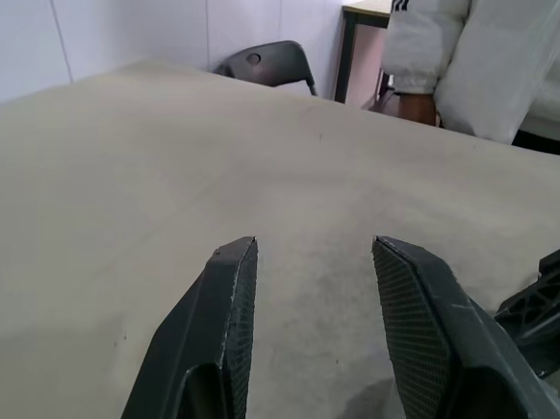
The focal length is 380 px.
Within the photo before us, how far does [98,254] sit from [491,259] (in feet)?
1.069

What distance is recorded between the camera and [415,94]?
26.73 inches

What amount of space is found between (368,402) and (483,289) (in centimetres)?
14.3

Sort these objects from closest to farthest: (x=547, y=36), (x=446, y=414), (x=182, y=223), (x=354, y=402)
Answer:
(x=446, y=414)
(x=354, y=402)
(x=182, y=223)
(x=547, y=36)

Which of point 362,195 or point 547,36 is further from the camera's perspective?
point 547,36

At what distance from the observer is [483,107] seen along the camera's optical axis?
23.43 inches

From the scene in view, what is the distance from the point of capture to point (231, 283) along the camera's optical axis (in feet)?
0.242

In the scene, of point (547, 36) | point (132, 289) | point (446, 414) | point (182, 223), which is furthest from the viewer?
point (547, 36)

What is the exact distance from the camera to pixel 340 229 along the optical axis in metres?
0.345

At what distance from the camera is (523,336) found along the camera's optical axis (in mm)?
190

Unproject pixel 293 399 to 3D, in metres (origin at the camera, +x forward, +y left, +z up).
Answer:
(0.208, -0.008, -0.107)

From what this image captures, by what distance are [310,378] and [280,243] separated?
4.91 inches

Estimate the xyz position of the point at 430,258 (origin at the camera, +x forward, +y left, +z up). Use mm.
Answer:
(82, -33, -11)

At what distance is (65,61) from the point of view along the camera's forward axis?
1.962ft

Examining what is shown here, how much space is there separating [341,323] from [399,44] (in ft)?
1.846

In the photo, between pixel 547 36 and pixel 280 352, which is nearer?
pixel 280 352

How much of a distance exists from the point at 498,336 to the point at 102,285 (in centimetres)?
26.4

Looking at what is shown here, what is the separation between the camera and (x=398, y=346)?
3.28 inches

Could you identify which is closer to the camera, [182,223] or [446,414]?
[446,414]

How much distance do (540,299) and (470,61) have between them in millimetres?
516

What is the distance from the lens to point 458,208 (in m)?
0.389

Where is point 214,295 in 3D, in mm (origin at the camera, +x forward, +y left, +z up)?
(71, 12, -16)

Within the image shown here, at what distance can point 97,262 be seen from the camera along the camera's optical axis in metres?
0.287
